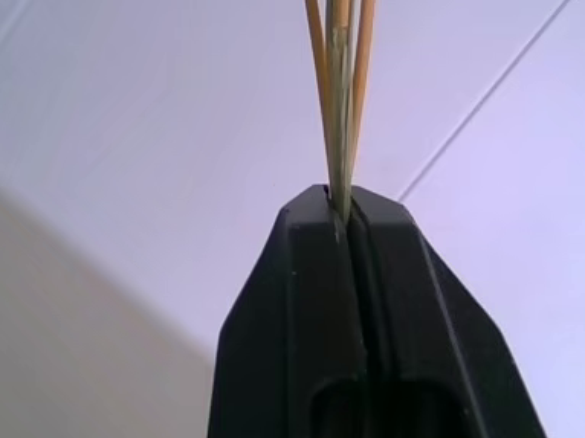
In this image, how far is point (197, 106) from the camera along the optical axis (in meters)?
0.605

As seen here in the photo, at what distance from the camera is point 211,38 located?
0.585 metres

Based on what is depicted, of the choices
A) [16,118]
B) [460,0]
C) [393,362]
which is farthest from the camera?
[16,118]

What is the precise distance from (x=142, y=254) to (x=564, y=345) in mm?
444

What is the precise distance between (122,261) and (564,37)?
484mm

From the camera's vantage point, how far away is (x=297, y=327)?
0.066 m

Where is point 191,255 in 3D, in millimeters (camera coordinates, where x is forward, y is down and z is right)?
(648, 39, -108)

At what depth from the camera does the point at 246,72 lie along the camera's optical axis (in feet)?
1.932

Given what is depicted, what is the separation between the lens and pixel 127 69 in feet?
1.990

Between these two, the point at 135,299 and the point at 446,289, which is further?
the point at 135,299

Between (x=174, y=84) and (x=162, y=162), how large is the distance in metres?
0.083

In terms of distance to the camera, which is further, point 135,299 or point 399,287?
point 135,299

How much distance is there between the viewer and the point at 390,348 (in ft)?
0.214

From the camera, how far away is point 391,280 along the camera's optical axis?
7.1 centimetres

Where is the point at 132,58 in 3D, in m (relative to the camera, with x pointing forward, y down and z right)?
(0.603, -0.165, -0.164)

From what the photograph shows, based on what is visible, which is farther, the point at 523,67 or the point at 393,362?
the point at 523,67

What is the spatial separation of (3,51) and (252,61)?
27.3cm

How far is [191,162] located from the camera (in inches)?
24.45

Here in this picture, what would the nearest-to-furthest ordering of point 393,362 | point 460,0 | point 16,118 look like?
point 393,362 → point 460,0 → point 16,118

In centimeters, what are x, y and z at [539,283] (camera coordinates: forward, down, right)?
(60.7, 6.3, 24.3)

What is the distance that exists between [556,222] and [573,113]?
10.6 cm

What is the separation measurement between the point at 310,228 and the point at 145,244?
1.952 feet

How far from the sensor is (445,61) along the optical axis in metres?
0.556
